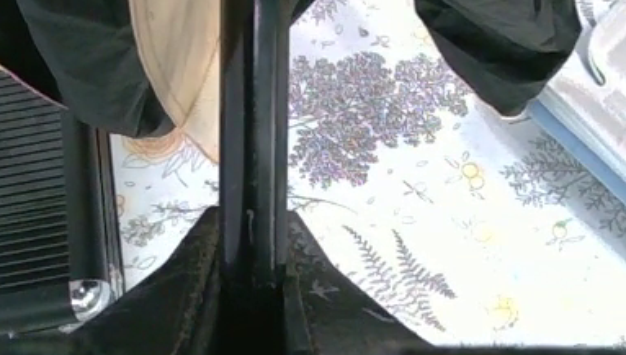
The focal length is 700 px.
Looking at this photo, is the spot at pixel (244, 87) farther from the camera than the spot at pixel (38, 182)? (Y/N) N
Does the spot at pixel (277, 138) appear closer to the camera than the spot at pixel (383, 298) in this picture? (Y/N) Y
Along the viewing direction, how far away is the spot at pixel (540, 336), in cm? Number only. 38.3
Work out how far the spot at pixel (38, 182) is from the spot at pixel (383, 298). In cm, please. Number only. 18.9
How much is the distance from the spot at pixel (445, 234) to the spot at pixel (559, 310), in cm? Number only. 7.1
